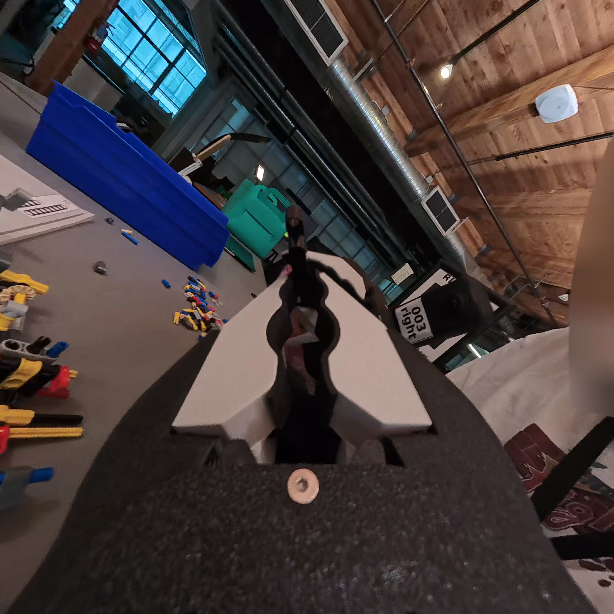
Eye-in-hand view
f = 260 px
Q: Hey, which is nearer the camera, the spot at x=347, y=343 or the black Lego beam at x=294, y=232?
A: The spot at x=347, y=343
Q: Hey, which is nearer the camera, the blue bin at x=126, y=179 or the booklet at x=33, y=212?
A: The booklet
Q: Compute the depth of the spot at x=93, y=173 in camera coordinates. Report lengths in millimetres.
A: 382 millimetres
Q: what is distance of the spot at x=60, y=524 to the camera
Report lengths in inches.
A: 4 inches
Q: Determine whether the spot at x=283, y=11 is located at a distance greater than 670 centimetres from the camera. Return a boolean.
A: False
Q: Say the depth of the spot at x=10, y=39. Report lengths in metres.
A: 3.62 metres
